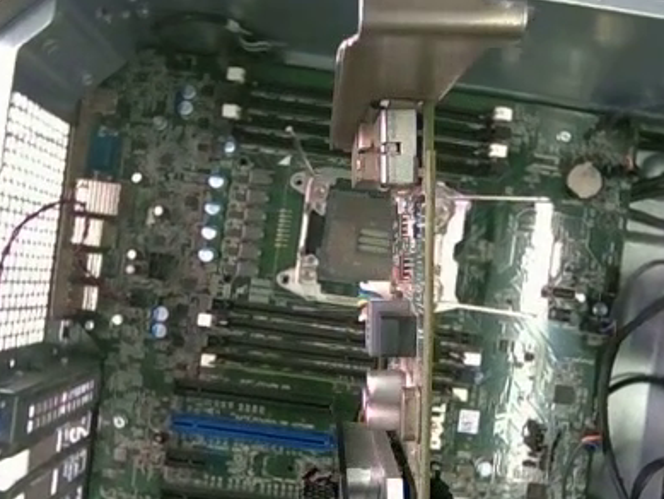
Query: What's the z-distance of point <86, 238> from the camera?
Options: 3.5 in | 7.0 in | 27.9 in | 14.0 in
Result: 14.0 in
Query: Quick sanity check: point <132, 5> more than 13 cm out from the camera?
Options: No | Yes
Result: Yes
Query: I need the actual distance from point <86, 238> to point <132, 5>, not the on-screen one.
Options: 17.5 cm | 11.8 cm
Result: 11.8 cm
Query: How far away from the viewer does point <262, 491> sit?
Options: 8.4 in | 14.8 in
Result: 14.8 in
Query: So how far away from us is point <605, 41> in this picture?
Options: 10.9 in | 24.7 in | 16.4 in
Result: 10.9 in
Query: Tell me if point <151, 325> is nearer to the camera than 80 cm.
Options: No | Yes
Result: Yes
